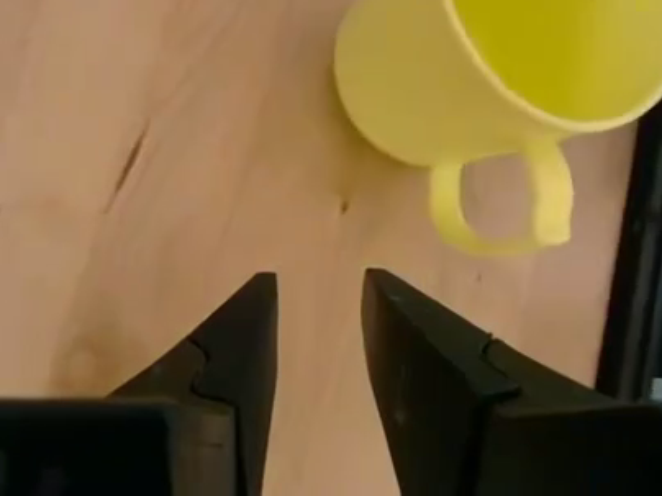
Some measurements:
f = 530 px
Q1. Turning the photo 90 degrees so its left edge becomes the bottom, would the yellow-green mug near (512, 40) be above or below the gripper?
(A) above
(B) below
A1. A

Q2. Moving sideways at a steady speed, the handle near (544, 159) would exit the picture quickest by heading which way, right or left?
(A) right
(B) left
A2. A

